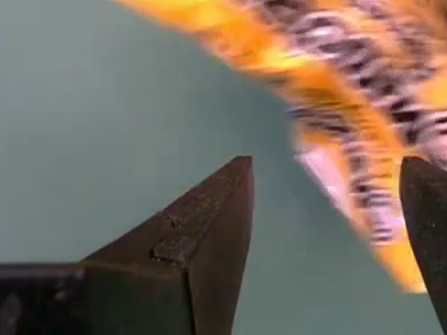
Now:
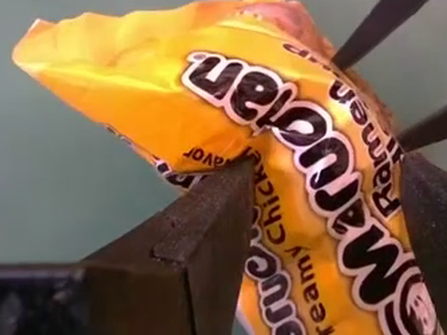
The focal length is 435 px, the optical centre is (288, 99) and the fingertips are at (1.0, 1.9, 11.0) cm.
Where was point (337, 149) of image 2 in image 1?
[360, 43]
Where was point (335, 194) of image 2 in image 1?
[371, 77]
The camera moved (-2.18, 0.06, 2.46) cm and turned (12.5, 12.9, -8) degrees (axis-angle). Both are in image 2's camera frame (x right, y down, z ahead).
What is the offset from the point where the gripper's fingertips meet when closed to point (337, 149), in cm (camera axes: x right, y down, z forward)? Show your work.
In image 1: (360, 43)
Lens distortion: small
Without the rotation = (360, 43) rotated by (-12.5, -12.9, 8) degrees = (262, 142)
Parallax in x = 262 - 337 = -75 px
Pixels from centre = 262 - 288 = -26 px
Depth = (focal length · move right - pixels from centre · move ahead) / parallax = (435 · (-2.18) - (-26) · 2.46) / (-75) = (-948.3 - (-63.96)) / (-75) = -884.34 / (-75) = 11.8 cm
Right of the camera = (x - centre x) · depth / focal length = (337 - 288) · 11.8 / 435 = 1.3 cm
Down from the camera = (y - centre y) · depth / focal length = (149 - 99) · 11.8 / 435 = 1.4 cm
Offset = (right, down, depth) - fingertips = (1.3, 1.4, 11.8) - (1.0, 1.9, 11.0) = (0.3, -0.5, 0.8) cm
Is that point where the fingertips would close? maybe
